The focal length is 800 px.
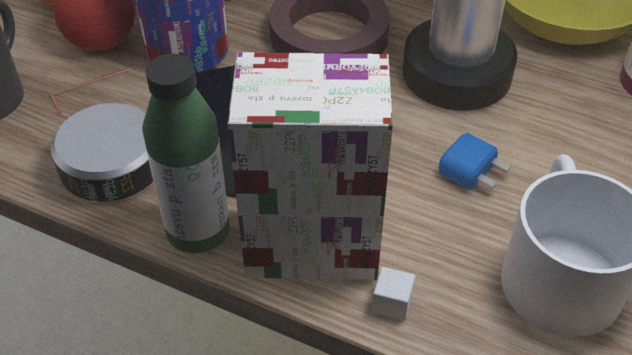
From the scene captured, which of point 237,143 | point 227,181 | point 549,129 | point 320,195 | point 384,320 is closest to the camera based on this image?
point 237,143

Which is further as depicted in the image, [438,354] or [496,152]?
[496,152]

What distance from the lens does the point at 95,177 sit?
0.606 meters

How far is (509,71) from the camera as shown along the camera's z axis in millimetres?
689

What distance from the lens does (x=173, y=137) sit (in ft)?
1.680

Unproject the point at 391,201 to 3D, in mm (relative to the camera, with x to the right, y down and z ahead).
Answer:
(59, 19, 632)

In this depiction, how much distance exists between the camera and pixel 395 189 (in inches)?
25.23

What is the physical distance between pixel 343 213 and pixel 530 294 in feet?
0.455

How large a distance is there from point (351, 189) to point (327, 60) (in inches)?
3.26

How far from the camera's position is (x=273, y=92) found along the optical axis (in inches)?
19.05

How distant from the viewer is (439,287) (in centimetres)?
57.7

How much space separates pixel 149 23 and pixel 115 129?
0.112m

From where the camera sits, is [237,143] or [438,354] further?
[438,354]

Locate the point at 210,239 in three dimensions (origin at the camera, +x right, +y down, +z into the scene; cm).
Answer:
(-7.8, 4.6, 59.2)

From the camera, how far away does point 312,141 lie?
1.563 ft

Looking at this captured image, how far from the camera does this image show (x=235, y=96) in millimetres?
481

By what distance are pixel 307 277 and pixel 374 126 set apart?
0.159m
